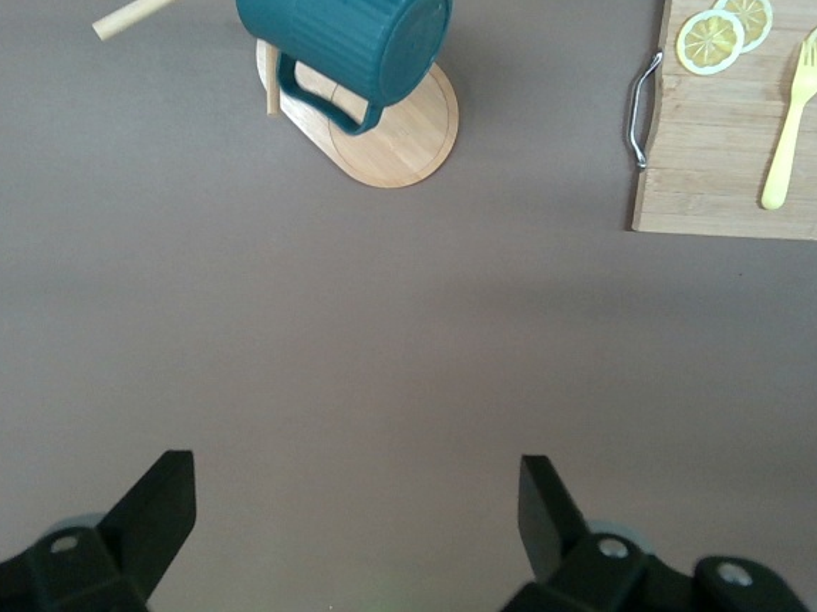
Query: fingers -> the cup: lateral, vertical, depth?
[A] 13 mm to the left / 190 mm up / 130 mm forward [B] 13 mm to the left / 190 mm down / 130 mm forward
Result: A
